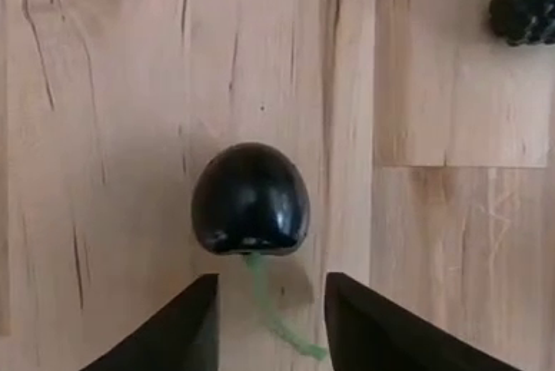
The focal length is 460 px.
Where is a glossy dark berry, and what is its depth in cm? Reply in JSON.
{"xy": [249, 202], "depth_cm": 9.2}
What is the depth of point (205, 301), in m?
0.09
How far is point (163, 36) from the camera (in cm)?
10.6
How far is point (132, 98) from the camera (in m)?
0.11
